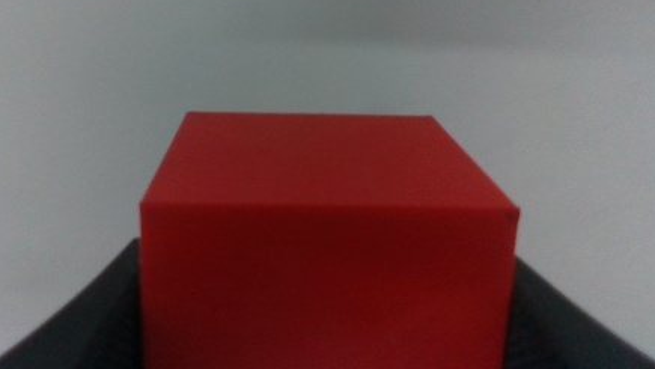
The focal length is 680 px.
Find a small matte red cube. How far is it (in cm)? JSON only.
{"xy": [330, 223], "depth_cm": 9.0}
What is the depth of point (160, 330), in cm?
9.4
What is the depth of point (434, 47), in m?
0.199
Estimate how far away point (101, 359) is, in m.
0.083
